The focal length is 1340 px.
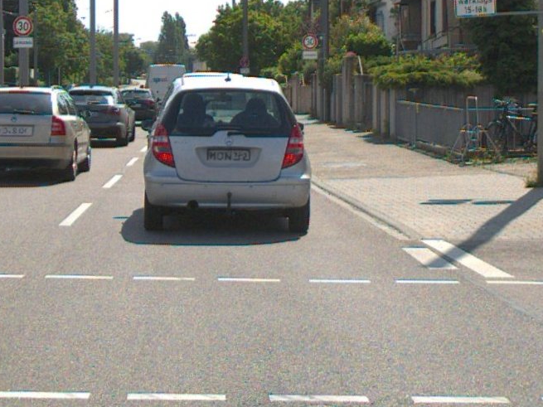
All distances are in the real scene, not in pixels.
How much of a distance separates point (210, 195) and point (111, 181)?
8.47 m

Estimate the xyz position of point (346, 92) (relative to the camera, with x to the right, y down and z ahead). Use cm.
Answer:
(269, -382, 4823)

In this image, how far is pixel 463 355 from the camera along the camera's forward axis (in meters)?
7.88

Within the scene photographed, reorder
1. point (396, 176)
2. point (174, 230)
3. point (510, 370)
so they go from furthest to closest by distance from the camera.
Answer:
point (396, 176), point (174, 230), point (510, 370)

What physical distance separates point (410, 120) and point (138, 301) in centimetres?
2411

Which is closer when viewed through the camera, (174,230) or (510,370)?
(510,370)

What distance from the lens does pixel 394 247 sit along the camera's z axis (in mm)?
12929

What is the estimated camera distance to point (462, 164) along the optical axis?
24925 millimetres

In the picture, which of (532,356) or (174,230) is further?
(174,230)

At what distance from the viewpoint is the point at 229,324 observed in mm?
8741

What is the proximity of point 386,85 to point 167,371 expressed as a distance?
29.4m

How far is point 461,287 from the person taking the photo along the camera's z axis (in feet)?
34.3

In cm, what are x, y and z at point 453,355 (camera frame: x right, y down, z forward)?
(105, 83, 791)

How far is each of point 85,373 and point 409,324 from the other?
8.22ft

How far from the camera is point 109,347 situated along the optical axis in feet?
26.0

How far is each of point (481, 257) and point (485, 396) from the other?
17.9 feet

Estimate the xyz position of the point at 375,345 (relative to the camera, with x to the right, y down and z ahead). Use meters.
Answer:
(0.62, 0.80, 8.11)

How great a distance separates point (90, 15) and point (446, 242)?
5479 cm

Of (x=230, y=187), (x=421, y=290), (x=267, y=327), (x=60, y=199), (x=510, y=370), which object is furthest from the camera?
(x=60, y=199)

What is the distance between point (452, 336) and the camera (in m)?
8.46

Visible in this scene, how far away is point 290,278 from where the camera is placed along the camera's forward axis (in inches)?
434

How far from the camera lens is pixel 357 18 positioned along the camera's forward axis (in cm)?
6453

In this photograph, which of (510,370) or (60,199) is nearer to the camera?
(510,370)
